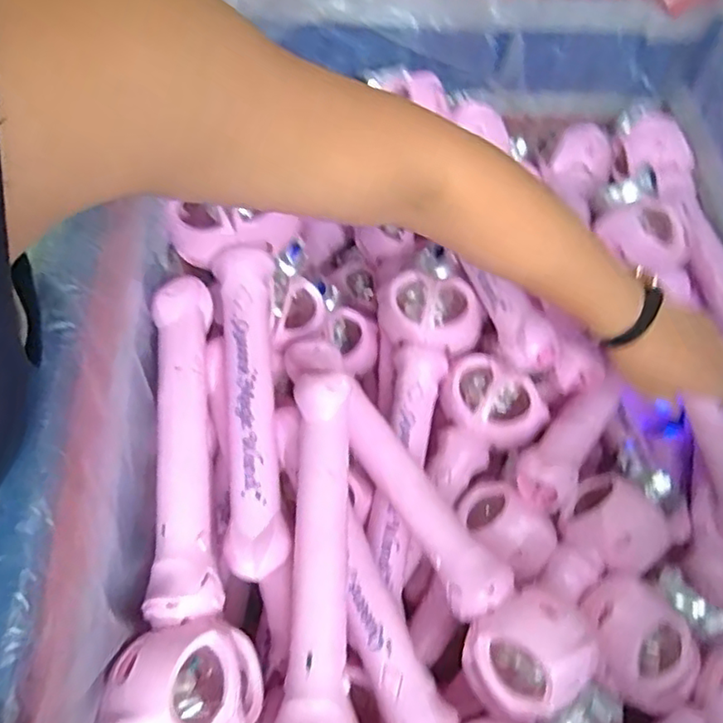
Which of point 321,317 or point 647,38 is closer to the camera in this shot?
point 321,317

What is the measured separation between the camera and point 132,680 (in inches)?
14.31

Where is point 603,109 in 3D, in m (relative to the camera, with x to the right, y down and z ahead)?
(0.290, -0.303, 0.745)

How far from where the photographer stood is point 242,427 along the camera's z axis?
1.526ft

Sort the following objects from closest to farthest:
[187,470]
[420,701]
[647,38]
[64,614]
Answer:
1. [64,614]
2. [420,701]
3. [187,470]
4. [647,38]

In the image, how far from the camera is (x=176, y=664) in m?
0.367

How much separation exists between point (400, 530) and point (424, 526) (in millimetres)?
35

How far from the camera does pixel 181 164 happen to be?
0.776ft

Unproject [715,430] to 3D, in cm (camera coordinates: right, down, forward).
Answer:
(31.5, 6.1, 55.1)

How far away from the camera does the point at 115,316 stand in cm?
40.2

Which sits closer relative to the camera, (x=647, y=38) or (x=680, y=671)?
(x=680, y=671)

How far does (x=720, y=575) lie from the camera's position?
1.796 ft

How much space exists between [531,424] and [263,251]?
0.279 meters

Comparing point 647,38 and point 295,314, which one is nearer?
point 295,314

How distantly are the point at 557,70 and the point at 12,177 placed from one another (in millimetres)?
663

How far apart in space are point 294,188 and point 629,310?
0.901 ft

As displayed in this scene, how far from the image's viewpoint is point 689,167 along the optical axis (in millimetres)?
679

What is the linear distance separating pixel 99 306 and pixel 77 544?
0.140 metres

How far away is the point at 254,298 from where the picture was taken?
511 mm

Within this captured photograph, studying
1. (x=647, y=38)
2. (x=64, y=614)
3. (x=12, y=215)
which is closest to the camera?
(x=12, y=215)

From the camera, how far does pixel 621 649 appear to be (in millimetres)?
469

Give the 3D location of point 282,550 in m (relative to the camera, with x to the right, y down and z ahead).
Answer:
(-0.056, 0.135, 0.441)

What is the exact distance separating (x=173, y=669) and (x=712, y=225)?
64.1cm
